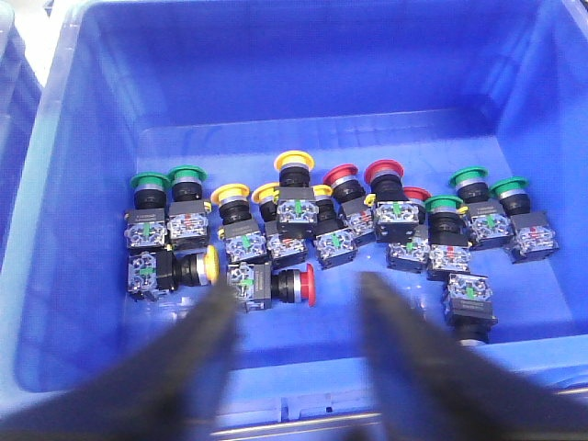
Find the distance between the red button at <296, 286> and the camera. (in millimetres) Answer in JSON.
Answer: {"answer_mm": 385}
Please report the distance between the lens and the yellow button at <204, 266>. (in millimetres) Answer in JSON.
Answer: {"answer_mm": 388}
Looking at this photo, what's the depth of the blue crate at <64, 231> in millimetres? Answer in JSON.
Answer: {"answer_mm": 299}
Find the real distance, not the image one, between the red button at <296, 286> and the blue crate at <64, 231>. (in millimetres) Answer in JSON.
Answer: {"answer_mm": 183}
